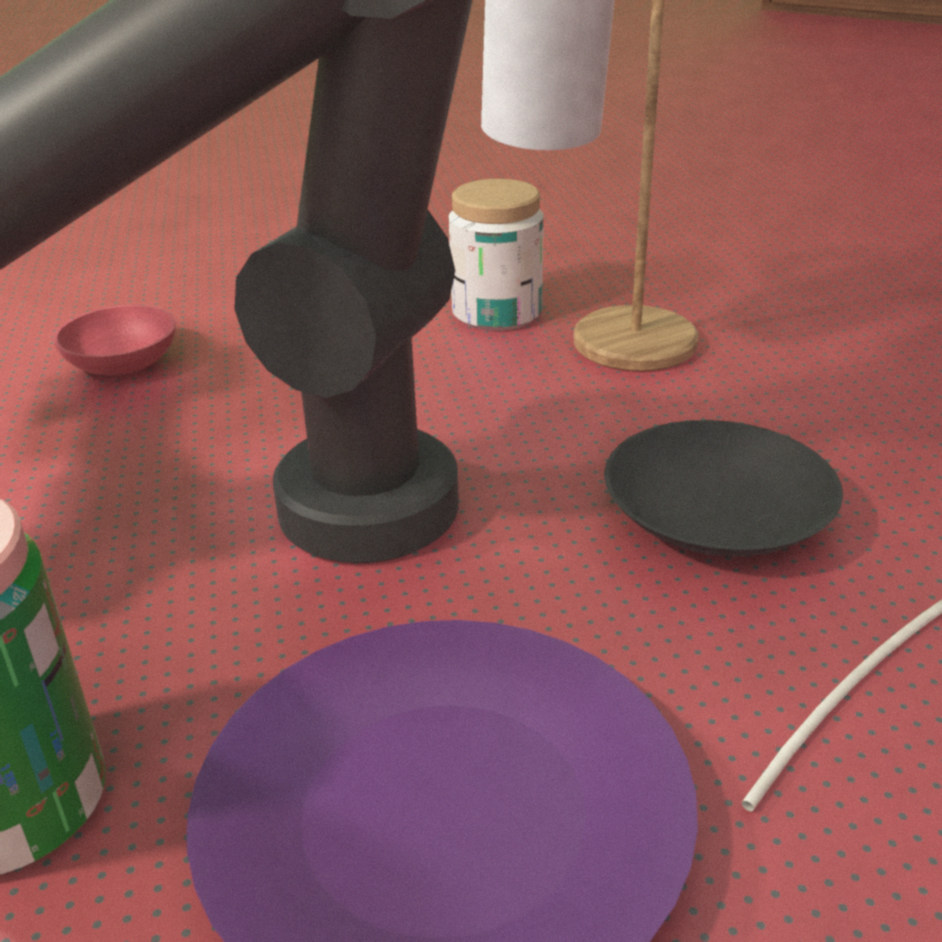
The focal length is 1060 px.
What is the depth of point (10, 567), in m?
0.408
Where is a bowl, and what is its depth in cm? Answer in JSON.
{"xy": [722, 487], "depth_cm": 68.7}
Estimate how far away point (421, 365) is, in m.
0.850
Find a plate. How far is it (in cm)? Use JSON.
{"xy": [443, 796], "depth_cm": 48.4}
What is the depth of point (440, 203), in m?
1.174
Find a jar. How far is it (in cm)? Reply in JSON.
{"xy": [496, 253], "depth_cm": 85.5}
